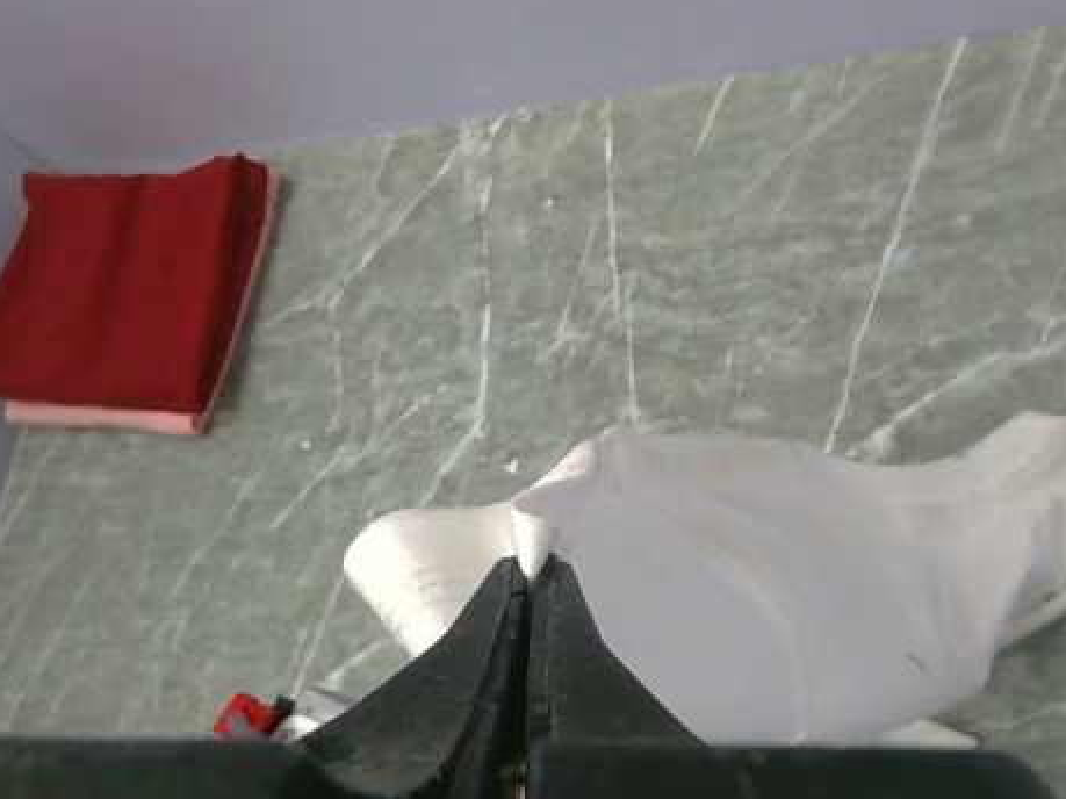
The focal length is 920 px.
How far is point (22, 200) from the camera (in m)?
0.867
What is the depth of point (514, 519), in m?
0.142
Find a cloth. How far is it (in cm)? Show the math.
Position in the image: (117, 307)
Edge pixels: (77, 424), (159, 175)
Span in pixels = √((159 − 77)² + (424 − 175)²) = 262 px
Physical span ≈ 22.2 cm
Depth = focal length × physical span ÷ span in pixels = 920 × 22.2 ÷ 262 = 78.0 cm
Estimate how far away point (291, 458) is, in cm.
68.6
